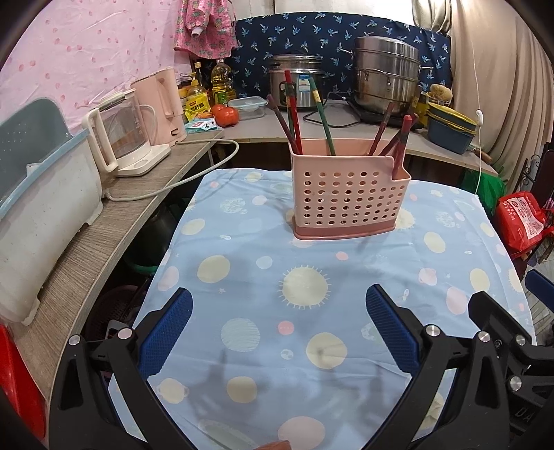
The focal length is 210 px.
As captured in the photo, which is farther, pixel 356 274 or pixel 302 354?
pixel 356 274

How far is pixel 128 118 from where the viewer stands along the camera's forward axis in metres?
0.386

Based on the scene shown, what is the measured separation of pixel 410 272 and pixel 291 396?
0.785 feet

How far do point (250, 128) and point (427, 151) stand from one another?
610 millimetres

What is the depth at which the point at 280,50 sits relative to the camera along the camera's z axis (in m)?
0.835

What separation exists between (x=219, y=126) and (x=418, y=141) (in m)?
0.733

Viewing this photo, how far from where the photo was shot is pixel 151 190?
1.265ft

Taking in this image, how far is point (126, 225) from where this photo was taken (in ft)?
1.011

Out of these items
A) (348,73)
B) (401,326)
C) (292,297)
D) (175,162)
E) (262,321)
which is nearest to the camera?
(401,326)

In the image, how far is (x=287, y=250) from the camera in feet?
1.083

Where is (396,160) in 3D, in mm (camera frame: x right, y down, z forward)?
(151, -81, 231)

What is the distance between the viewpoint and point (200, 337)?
9.11 inches

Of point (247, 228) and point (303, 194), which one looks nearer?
point (303, 194)

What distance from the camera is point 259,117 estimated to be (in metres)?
0.781

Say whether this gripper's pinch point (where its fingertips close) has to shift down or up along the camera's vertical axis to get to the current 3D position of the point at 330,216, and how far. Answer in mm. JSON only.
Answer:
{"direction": "up", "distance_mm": 48}

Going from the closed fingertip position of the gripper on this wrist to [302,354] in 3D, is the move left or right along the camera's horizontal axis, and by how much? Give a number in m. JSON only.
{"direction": "right", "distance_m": 0.029}

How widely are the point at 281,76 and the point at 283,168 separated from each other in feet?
1.306

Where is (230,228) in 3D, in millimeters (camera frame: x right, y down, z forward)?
(-83, 7, 375)

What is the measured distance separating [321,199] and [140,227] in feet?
1.026

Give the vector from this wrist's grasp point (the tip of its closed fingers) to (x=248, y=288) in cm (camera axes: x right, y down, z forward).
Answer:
(-3.9, 5.4, 15.4)

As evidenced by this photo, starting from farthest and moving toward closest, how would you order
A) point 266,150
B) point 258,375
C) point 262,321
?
point 266,150 → point 262,321 → point 258,375

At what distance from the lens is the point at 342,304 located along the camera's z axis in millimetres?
256

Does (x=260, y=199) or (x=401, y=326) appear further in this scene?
(x=260, y=199)

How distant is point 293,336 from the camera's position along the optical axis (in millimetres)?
231

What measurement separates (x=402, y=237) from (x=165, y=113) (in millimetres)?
663

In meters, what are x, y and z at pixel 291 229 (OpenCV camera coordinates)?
(0.024, 0.009, 0.363)

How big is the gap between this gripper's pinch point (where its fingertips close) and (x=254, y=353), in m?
0.147
